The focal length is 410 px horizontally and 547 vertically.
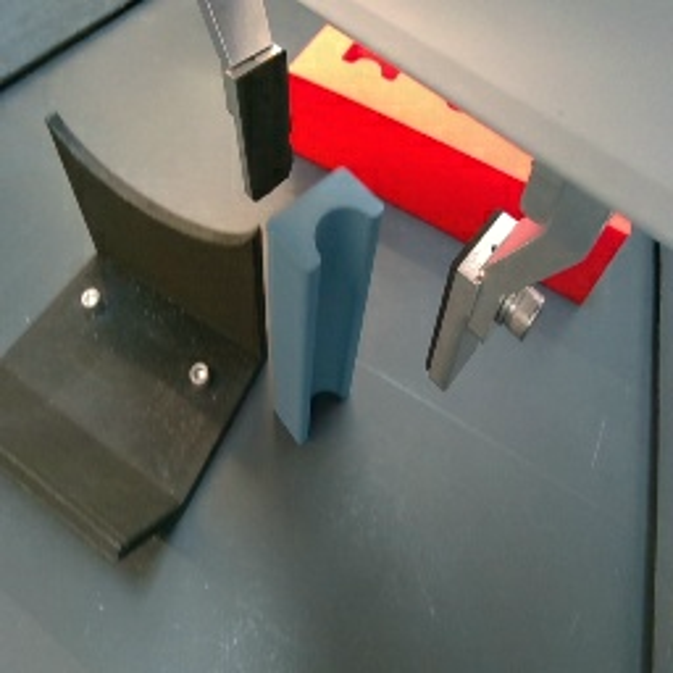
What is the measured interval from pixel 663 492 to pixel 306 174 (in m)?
0.26

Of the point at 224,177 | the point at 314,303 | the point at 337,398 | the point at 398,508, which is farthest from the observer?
the point at 224,177

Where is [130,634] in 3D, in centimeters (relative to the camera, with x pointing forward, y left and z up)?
(17.0, 8.3, -9.4)

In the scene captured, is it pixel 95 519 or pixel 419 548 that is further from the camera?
pixel 419 548

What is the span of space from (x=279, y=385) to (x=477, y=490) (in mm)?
109

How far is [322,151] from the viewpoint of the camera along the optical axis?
1.005 feet

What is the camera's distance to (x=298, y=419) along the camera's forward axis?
0.651ft

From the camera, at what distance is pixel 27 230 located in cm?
26.3

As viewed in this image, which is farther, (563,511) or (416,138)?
(416,138)

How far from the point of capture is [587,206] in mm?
86

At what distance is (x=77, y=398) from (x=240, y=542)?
10.1cm

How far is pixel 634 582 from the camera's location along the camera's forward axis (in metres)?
0.20

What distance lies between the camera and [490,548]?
7.79 inches

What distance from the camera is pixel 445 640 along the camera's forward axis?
179mm

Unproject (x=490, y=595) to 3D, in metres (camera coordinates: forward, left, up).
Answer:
(0.188, -0.075, -0.090)

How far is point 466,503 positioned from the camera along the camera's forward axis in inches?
8.15

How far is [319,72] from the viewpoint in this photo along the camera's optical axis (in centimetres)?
28.2

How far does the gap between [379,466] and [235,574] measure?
0.08m

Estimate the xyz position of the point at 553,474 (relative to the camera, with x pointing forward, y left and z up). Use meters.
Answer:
(0.218, -0.120, -0.055)

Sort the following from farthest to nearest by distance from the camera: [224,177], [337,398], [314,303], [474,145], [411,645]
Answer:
[224,177]
[474,145]
[337,398]
[411,645]
[314,303]

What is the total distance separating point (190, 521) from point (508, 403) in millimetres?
178

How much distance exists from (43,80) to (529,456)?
0.42 metres

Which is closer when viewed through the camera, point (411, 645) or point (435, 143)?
point (411, 645)
